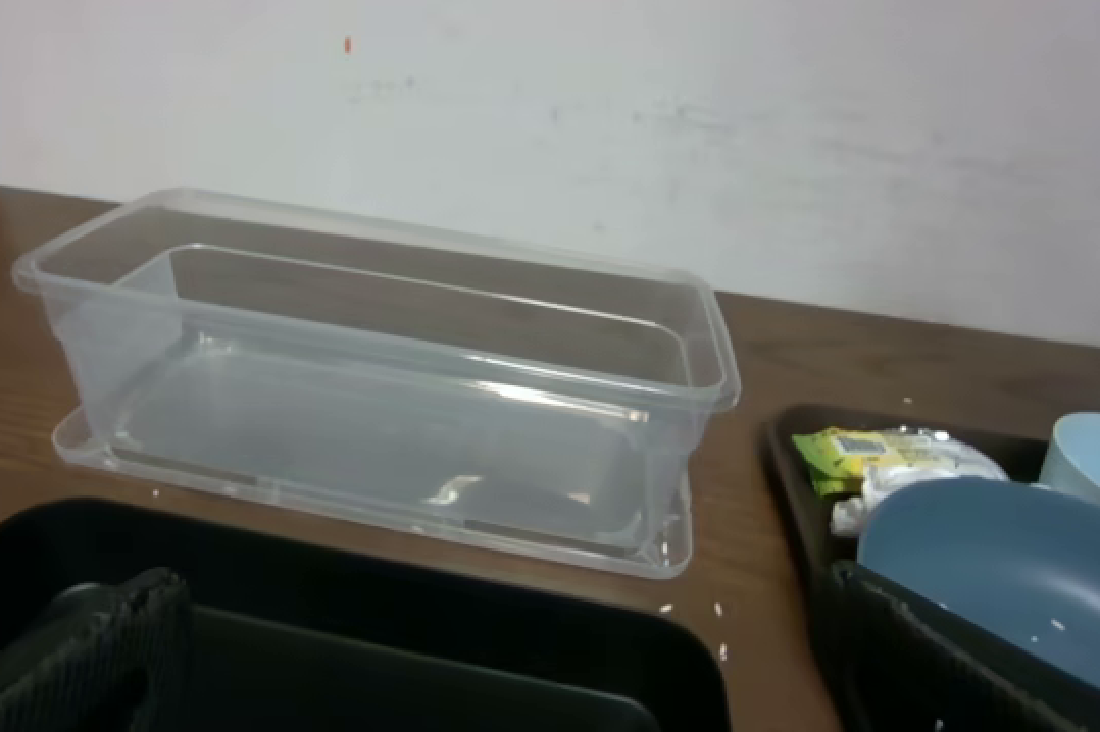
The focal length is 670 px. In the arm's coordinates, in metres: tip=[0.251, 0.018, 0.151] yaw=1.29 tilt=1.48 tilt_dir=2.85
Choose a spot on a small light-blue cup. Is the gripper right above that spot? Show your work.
Small light-blue cup: pixel (1092, 469)
Going straight down, the gripper lands: below the image
Gap right in the image ≈ 0.349 m
Gap up in the image ≈ 0.215 m
Image right, in the arm's axes = (cos(yaw), sin(yaw)) = (cos(1.29), sin(1.29)) = (0.277, 0.961)
Image up, in the arm's axes = (-sin(yaw), cos(yaw)) = (-0.961, 0.277)
Move = gap right · image right + gap up · image up = 0.349 · (0.277, 0.961) + 0.215 · (-0.961, 0.277) = (-0.110, 0.395) m
Goal = tip + move = (0.251, 0.018) + (-0.110, 0.395) = (0.141, 0.413) m
Length of the move = √((-0.110)² + 0.395²) = 0.410 m
Lined up (within 0.02 m)? 0.410 ≥ 0.02, so no
